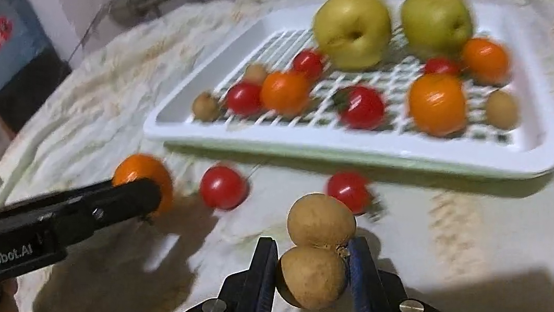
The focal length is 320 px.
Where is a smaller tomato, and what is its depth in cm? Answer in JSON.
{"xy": [222, 188], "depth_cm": 19.7}
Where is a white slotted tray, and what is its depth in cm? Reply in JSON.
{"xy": [376, 148], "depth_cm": 16.1}
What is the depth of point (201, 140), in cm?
21.4
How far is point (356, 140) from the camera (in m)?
0.169
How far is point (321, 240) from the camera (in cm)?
12.2
